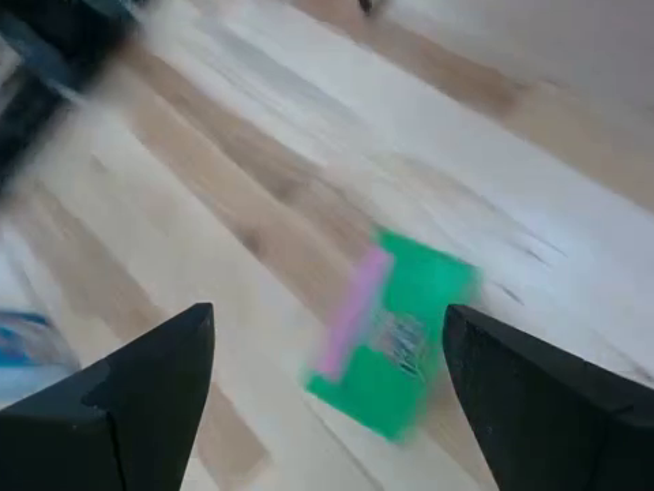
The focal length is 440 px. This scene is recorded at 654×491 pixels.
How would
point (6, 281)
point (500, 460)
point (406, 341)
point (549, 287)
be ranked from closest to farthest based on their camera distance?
point (500, 460)
point (406, 341)
point (549, 287)
point (6, 281)

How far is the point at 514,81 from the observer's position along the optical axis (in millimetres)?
302

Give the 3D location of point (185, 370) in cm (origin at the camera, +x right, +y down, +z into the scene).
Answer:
(-2.7, 2.4, 8.2)

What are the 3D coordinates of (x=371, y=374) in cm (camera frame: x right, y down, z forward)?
(1.6, 4.9, 16.8)

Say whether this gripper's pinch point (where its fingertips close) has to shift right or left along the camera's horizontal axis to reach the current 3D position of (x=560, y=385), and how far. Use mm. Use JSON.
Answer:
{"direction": "right", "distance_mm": 33}

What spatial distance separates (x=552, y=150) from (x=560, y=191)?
0.089 feet

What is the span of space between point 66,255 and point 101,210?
2.25 inches

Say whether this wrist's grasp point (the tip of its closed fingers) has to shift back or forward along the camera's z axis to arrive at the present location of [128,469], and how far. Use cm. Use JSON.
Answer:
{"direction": "back", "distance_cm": 4.9}

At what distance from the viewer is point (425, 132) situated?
1.031 ft

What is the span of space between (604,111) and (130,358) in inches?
12.04

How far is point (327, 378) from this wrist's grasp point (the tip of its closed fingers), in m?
0.07

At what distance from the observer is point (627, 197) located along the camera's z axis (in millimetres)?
265

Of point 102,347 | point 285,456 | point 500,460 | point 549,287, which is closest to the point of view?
point 500,460

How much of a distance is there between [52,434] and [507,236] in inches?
10.90

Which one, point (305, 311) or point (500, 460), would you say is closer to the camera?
point (500, 460)

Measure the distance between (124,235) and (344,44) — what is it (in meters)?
0.25

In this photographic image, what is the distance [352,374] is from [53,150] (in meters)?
0.43

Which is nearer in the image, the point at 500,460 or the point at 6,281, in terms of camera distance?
the point at 500,460

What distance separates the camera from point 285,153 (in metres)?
0.35

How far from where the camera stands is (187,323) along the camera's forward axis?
8.9 cm

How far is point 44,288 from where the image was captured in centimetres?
40.5

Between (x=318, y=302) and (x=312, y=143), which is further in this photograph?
(x=312, y=143)

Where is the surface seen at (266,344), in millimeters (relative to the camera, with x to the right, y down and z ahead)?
(-45, 72, 318)

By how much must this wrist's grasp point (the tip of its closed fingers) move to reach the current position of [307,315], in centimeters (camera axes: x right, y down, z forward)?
(-1.6, 3.0, 20.3)

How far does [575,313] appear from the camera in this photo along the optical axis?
0.26 meters

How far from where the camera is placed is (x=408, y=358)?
0.17 meters

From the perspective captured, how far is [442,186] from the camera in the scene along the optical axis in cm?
30.2
